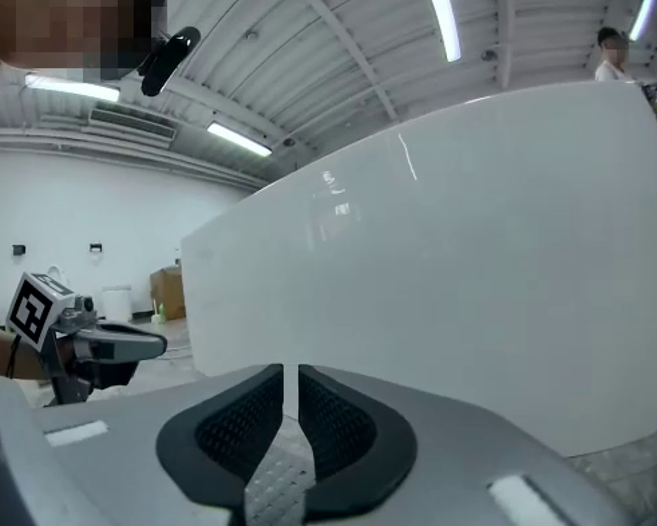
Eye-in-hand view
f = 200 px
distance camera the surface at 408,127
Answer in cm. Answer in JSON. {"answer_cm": 27.9}
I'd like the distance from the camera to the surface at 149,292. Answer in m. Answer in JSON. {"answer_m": 2.263}
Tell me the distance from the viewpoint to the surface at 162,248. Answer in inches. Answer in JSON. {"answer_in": 98.2}
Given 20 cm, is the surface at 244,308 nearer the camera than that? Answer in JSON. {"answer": false}
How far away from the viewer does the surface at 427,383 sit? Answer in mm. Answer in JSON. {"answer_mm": 270}
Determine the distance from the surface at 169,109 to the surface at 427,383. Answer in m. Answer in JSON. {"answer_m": 3.475}
